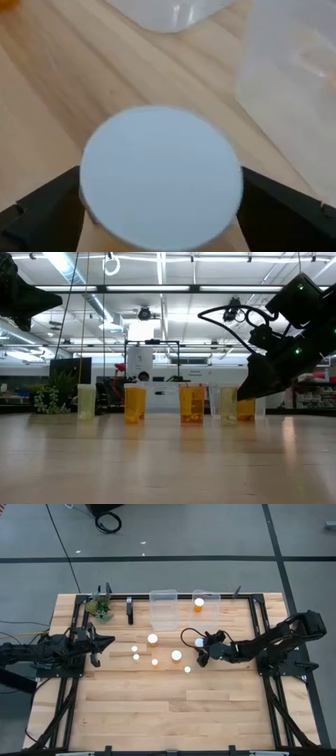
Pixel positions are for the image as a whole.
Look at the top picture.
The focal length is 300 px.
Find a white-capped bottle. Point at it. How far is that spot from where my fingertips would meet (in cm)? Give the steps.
Where the fingertips would meet: at (164, 177), depth ≈ 10.9 cm
White-capped bottle: at (160, 193), depth ≈ 8.0 cm
Forward = object depth - fingertip depth = 8.0 - 10.9 = -2.9 cm
Right of the fingertips ≈ -0.4 cm
Down from the fingertips ≈ -0.1 cm
Straight-line distance = sqrt(forward^2 + right^2 + down^2) = sqrt((-2.9)^2 + (-0.4)^2 + (-0.1)^2) = 2.9 cm
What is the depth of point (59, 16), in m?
0.229
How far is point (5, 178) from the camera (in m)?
0.151
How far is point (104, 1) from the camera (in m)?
0.243
